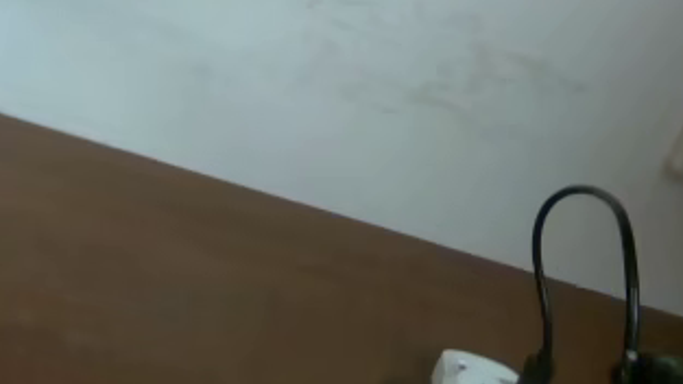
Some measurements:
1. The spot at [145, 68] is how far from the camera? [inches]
approximately 24.3 inches
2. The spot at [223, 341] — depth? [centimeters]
approximately 47.2 centimeters
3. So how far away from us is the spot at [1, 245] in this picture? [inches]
approximately 18.9 inches
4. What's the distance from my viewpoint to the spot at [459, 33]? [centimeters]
approximately 60.3 centimeters
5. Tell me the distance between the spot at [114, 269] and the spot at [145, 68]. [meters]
approximately 0.205 meters
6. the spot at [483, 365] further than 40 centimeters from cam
yes
